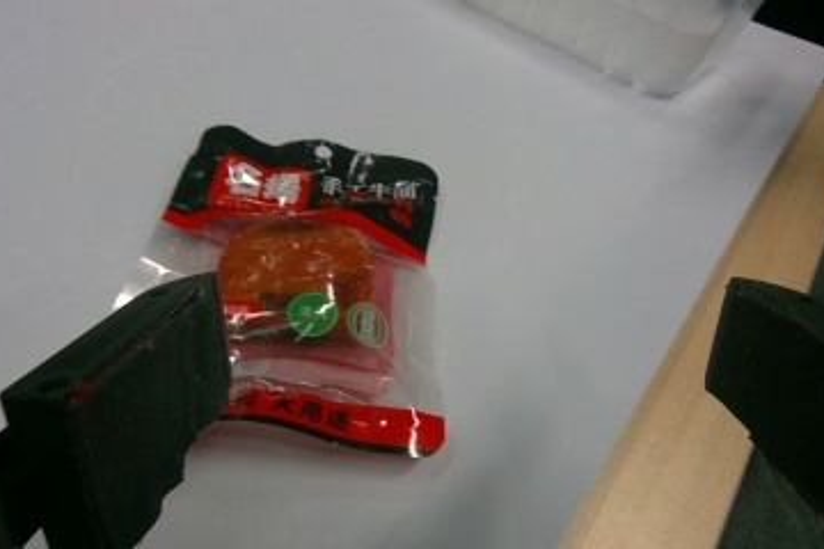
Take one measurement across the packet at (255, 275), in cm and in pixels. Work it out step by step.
True span ≈ 12.2 cm
Edge pixels: (147, 251), (431, 314)
Apparent span = √((431 - 147)² + (314 - 251)²) = 291 px
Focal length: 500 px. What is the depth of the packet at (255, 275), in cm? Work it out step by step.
Distance = focal length × true span / apparent span = 500 × 12.2 / 291 = 21.0 cm
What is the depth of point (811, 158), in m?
0.376
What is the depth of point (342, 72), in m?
0.330
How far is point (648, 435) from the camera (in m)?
0.203
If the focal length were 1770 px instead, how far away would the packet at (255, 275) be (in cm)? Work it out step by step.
Distance = focal length × true span / apparent span = 1770 × 12.2 / 291 = 74.2 cm
